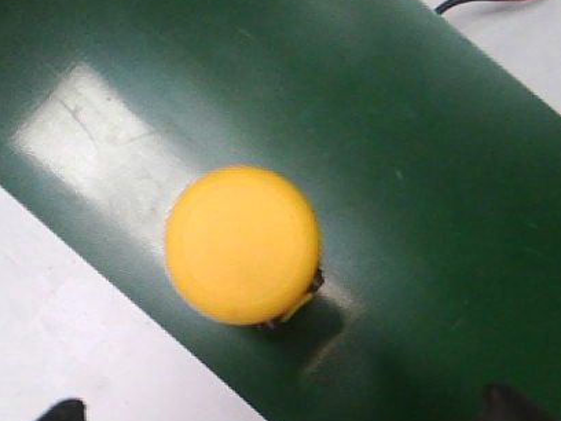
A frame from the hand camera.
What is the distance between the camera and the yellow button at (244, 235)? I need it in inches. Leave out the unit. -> 4.9
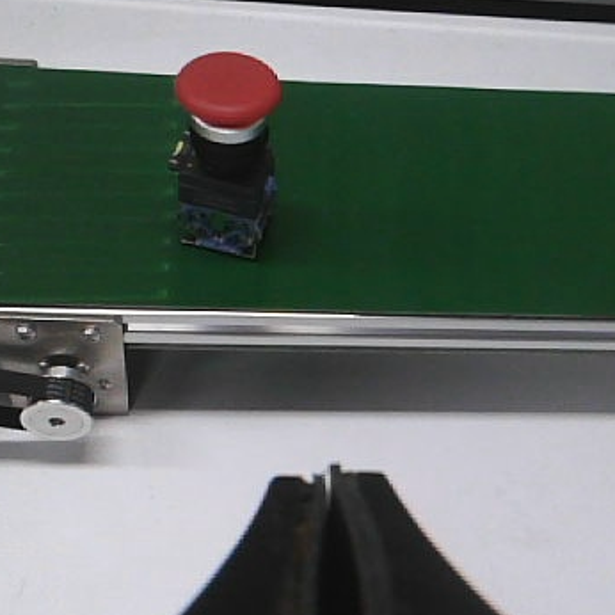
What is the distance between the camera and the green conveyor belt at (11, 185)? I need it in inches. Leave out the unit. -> 14.7
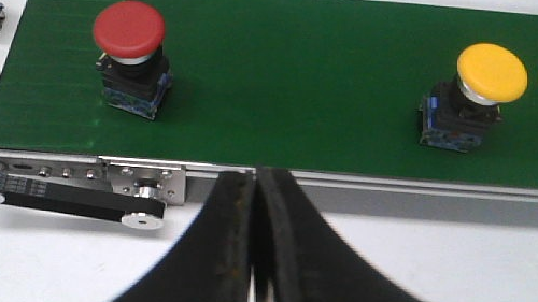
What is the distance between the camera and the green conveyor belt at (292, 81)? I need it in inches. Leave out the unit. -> 14.4
